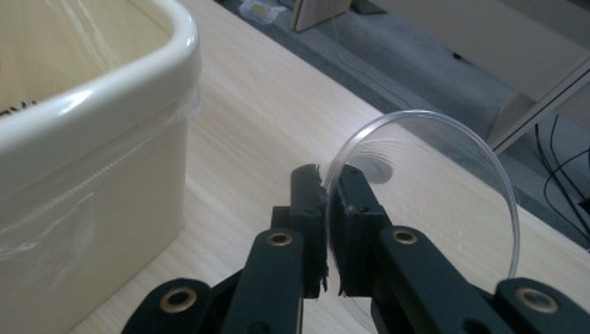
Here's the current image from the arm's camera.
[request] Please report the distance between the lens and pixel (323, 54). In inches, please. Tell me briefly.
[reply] The range from the camera to pixel (323, 54) is 62.5in.
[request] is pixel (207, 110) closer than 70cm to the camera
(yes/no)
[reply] Yes
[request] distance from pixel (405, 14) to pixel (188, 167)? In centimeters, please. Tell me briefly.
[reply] From pixel (405, 14) to pixel (188, 167) it is 139.7cm.
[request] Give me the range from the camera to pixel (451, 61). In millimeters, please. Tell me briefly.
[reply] The range from the camera to pixel (451, 61) is 1926mm.
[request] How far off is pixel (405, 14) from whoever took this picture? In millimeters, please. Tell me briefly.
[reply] Seen from the camera, pixel (405, 14) lies at a depth of 1333mm.
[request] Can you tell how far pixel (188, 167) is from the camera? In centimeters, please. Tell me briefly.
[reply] In this image, the depth of pixel (188, 167) is roughly 24.9cm.
